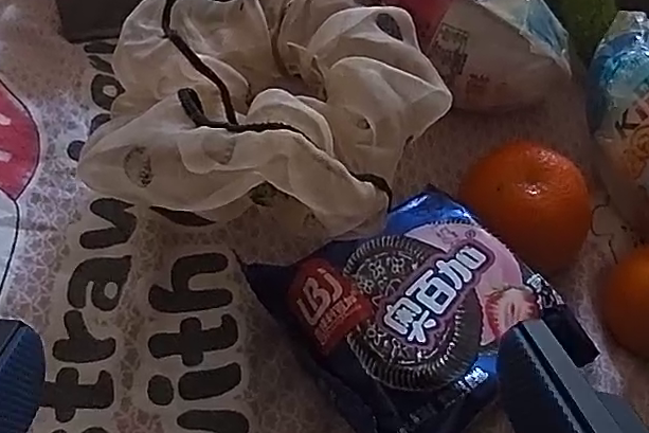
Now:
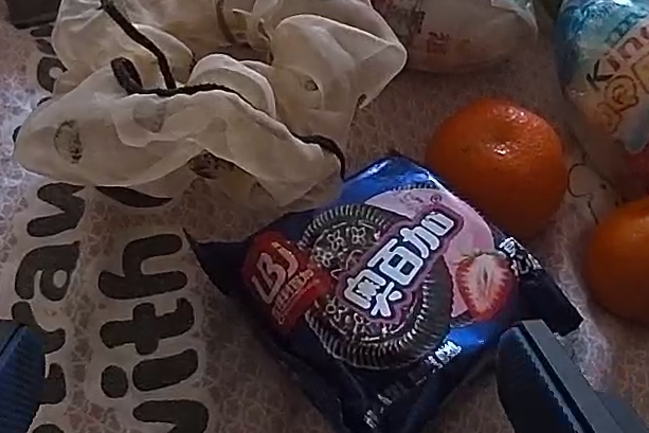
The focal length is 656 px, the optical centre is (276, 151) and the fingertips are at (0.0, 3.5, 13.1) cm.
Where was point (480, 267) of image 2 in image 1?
[508, 300]
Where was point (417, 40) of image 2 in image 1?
[458, 81]
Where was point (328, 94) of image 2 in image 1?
[379, 133]
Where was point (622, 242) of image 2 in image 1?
[639, 282]
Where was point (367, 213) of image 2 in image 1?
[406, 245]
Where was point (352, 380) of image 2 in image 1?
[386, 400]
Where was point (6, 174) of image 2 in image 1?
[60, 186]
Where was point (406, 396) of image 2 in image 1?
[435, 417]
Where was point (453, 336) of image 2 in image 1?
[481, 363]
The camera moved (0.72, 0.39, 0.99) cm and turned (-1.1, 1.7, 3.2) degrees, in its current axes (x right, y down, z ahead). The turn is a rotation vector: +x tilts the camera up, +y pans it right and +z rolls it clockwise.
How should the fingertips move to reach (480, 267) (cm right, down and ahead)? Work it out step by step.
Match in image 1: (508, 300)
Lens distortion: too large to triangulate
Estimated depth ≈ 13.5 cm
Right of the camera ≈ 4.4 cm
Down from the camera ≈ 2.5 cm
Offset = (right, down, depth) − fingertips = (4.4, 2.5, 13.5) − (0.0, 3.5, 13.1) = (4.4, -1.0, 0.4) cm
If I closed now, would that point be between the fingertips? maybe
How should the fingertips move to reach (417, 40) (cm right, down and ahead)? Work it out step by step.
Match in image 1: (458, 81)
Lens distortion: small
Corrected for the turn = (458, 81) rotated by (1.1, -1.7, -3.2) degrees = (433, 59)
Parallax in y = 59 − 40 = 19 px
Pixels from centre = 59 − 151 = -92 px
Depth = (focal length × move down − pixels from centre × move ahead) / parallax = (656 × 0.39 − (-92) × 0.99) / 19 = (255.84 − (-91.08)) / 19 = 346.92 / 19 = 18.3 cm
Right of the camera = (x − centre x) × depth / focal length = (417 − 276) × 18.3 / 656 = 3.9 cm
Down from the camera = (y − centre y) × depth / focal length = (40 − 151) × 18.3 / 656 = -3.1 cm
Offset = (right, down, depth) − fingertips = (3.9, -3.1, 18.3) − (0.0, 3.5, 13.1) = (3.9, -6.6, 5.2) cm
If I closed now, would that point be between the fingertips? no
